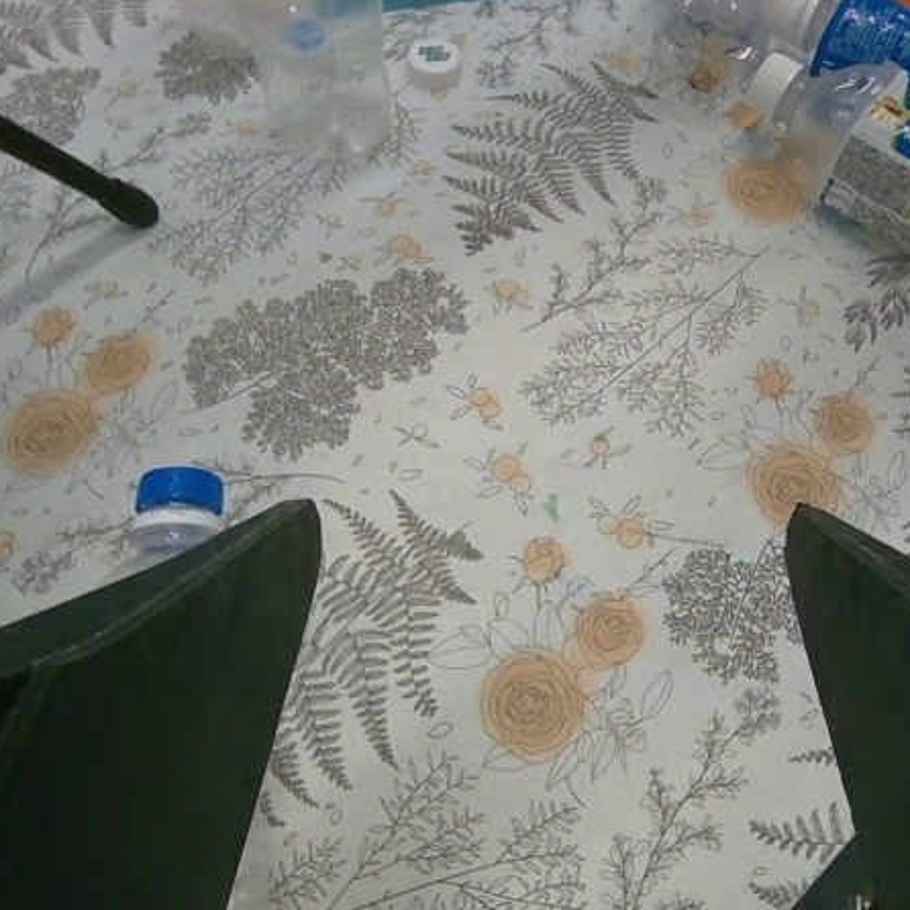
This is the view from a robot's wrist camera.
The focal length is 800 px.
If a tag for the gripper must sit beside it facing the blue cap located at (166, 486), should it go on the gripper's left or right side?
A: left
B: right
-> A
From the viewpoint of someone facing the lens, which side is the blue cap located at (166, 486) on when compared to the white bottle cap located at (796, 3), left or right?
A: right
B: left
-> A
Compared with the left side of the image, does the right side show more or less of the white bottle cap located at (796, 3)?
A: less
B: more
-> B
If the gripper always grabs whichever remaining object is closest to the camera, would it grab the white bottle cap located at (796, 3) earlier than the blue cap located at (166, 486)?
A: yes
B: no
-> B
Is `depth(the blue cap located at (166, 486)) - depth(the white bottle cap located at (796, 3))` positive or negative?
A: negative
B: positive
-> A
